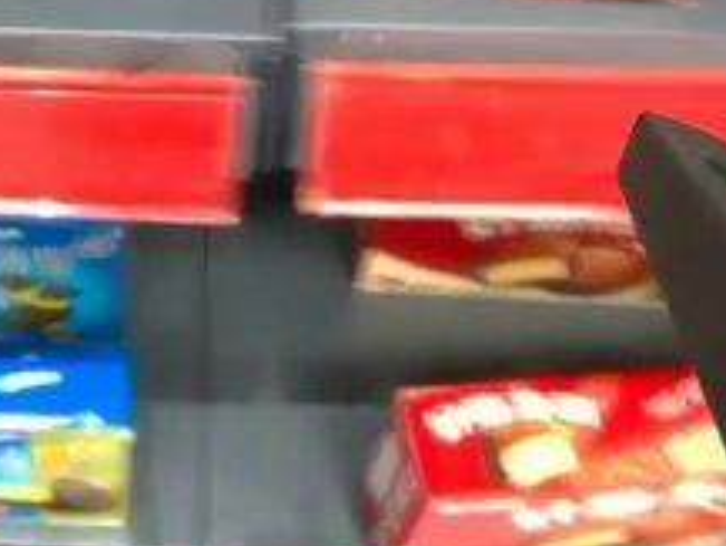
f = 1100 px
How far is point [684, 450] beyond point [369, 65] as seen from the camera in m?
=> Around 0.292 m.
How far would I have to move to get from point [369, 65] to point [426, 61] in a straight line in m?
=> Around 0.016 m.
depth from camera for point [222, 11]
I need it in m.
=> Around 0.286 m.
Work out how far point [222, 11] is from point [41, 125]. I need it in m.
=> Around 0.057 m.
